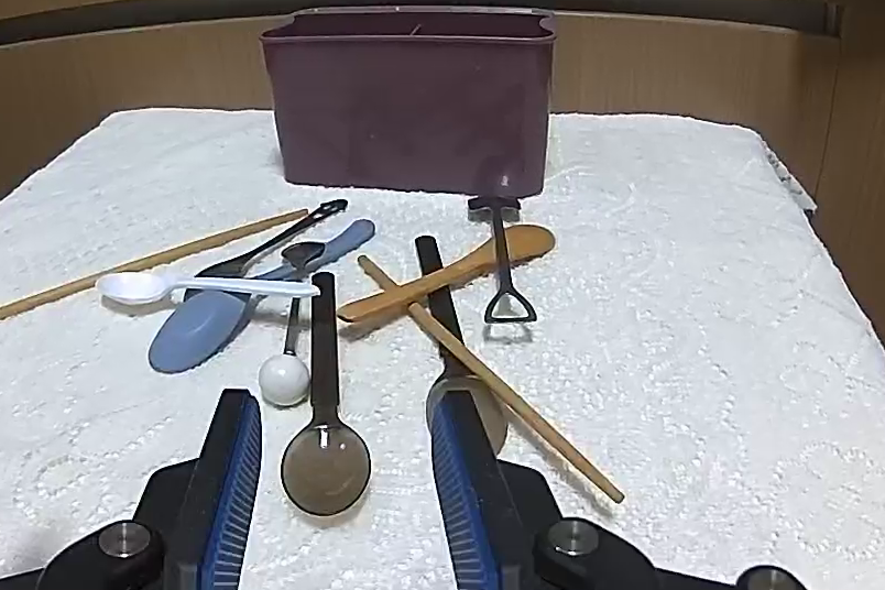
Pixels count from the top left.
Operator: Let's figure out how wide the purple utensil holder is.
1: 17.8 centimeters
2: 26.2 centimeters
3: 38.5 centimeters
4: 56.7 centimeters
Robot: 1
